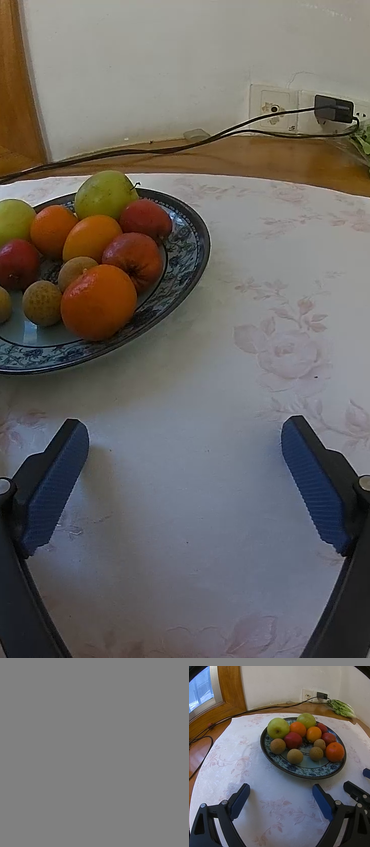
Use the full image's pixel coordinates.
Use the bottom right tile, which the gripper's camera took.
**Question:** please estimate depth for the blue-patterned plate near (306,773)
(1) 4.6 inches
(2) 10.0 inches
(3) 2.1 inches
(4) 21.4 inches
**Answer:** (1) 4.6 inches

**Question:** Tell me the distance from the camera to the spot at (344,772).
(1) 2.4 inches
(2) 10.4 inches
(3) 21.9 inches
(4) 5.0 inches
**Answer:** (4) 5.0 inches

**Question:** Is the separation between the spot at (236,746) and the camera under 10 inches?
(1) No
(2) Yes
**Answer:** (2) Yes

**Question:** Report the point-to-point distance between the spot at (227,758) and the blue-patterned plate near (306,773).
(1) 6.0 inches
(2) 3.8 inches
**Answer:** (1) 6.0 inches

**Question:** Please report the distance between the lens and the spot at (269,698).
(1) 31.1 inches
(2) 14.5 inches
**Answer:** (2) 14.5 inches

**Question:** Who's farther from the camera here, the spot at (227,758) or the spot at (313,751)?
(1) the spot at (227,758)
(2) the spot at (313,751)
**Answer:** (1) the spot at (227,758)

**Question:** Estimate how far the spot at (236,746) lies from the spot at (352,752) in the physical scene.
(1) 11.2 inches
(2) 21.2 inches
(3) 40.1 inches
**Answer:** (1) 11.2 inches

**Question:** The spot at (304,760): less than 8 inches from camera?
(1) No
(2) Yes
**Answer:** (2) Yes

